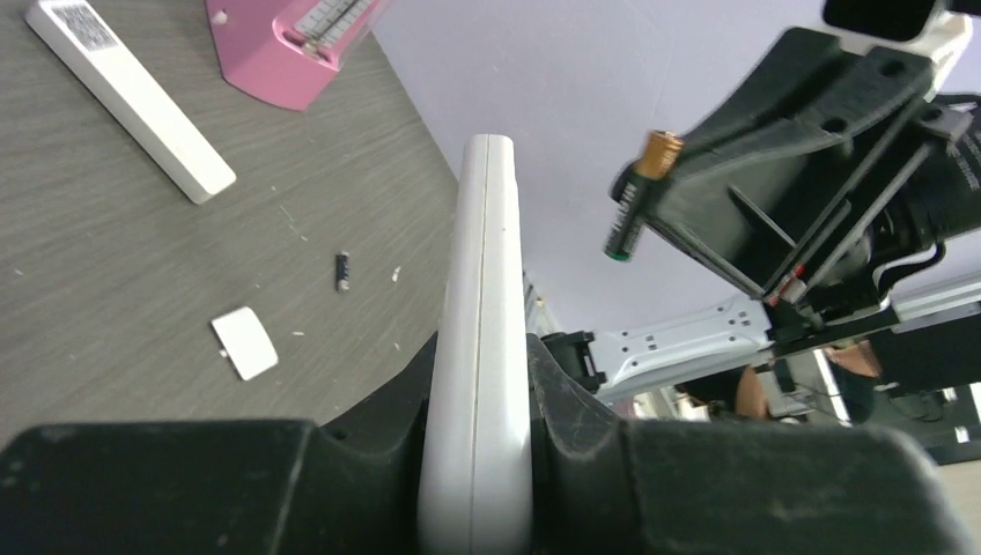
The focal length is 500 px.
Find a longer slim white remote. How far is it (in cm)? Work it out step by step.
Pixel: (66, 22)
Opposite edges: (111, 113), (151, 76)
Apparent span = √((151 - 111)² + (113 - 76)²) = 54 px
Real span ≈ 3.7 cm
Depth = focal length × real span / apparent span = 500 × 3.7 / 54 = 34.3 cm
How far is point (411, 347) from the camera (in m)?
0.544
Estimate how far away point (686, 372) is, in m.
0.565
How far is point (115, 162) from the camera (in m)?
0.336
